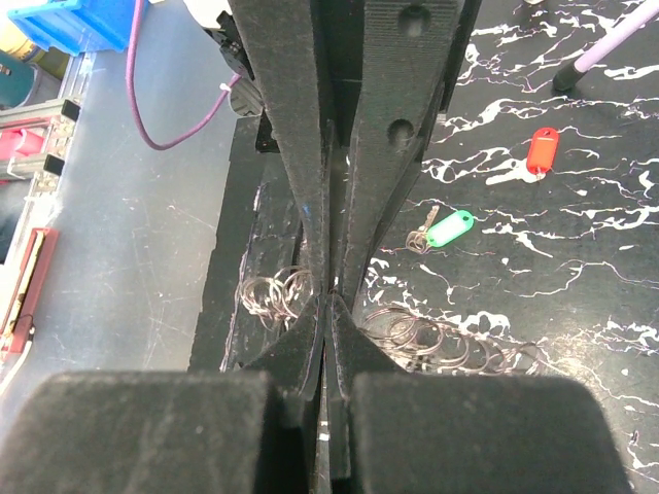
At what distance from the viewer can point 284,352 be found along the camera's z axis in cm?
8.9

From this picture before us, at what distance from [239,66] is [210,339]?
0.320 m

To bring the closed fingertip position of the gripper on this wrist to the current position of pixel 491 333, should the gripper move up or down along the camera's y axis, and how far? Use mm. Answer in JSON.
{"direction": "down", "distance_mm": 55}

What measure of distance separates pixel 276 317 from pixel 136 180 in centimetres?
34.1

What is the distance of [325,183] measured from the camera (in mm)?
135

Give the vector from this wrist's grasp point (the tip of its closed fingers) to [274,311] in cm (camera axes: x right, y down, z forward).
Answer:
(-6.3, 5.0, 31.8)

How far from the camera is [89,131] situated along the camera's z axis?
2.328 ft

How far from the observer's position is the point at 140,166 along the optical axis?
626 millimetres

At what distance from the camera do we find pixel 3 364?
0.644 meters

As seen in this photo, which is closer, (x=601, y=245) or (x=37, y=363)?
(x=601, y=245)

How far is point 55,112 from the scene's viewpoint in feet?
2.416

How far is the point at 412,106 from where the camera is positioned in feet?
0.361

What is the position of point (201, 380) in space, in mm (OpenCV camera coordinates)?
(-11, 11, 33)

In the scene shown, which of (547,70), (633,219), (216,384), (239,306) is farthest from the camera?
(239,306)

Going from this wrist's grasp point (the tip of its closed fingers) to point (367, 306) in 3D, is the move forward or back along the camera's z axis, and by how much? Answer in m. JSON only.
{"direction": "forward", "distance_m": 0.270}

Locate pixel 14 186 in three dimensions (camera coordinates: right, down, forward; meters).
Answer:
(-0.624, -0.127, 0.790)

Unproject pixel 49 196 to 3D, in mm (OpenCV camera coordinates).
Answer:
(-498, -98, 709)

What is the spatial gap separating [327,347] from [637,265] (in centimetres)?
35.0

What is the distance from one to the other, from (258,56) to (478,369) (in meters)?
0.335

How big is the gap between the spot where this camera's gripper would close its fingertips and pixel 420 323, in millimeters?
264

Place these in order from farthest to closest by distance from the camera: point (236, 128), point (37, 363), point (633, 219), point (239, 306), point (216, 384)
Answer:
point (37, 363) > point (236, 128) > point (239, 306) > point (633, 219) > point (216, 384)

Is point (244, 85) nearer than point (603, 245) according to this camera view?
No

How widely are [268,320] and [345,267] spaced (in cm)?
33.6

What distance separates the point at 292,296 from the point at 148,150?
1.177 ft

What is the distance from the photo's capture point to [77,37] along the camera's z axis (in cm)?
73.1

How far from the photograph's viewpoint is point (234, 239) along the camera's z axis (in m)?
0.512
